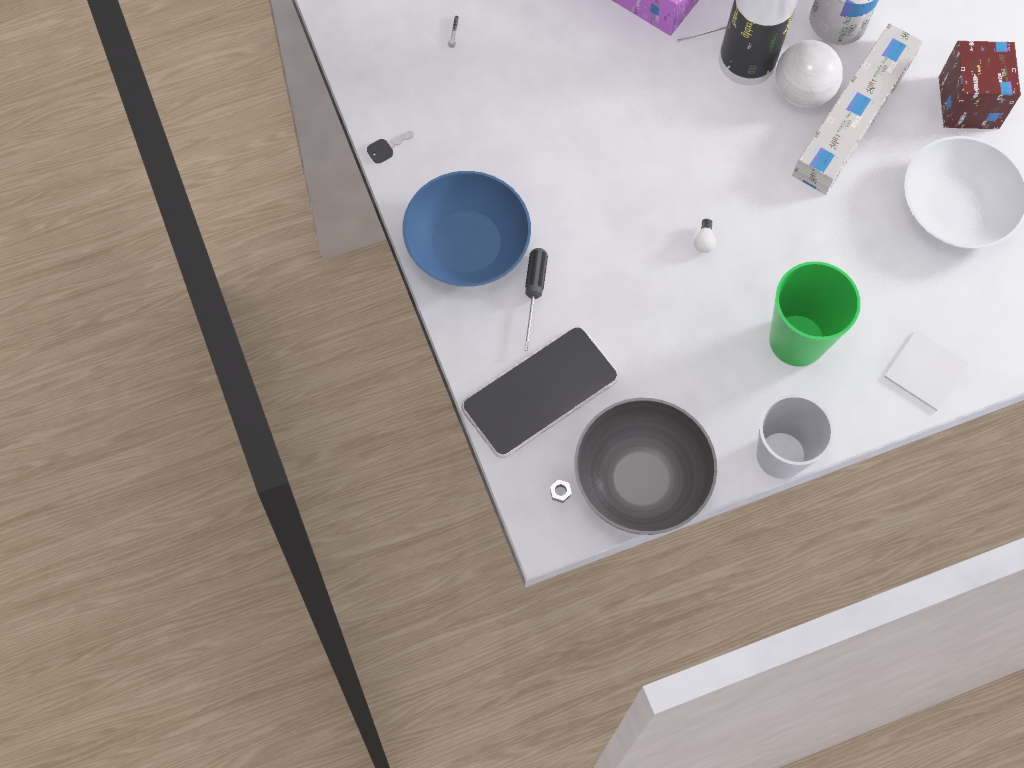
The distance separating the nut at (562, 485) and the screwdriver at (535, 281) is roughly 22 cm.
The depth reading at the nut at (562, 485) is 160 cm.
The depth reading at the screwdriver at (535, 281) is 166 cm.
